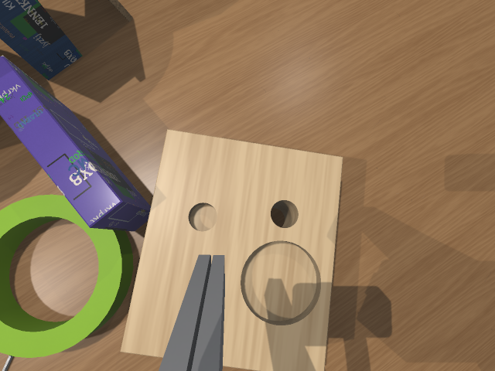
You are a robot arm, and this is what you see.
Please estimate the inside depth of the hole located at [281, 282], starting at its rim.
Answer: roughly 1 cm
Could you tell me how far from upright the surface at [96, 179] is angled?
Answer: roughly 89 degrees
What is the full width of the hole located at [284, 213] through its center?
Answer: roughly 2 cm
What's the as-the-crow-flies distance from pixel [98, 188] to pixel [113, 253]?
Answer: roughly 6 cm
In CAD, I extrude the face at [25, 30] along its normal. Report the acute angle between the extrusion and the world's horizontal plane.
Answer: roughly 0 degrees
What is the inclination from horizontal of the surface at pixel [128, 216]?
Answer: roughly 90 degrees
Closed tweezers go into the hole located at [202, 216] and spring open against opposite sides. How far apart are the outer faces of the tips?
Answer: roughly 2 cm
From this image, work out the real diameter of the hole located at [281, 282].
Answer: roughly 5 cm
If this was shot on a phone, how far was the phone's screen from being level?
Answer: roughly 11 degrees
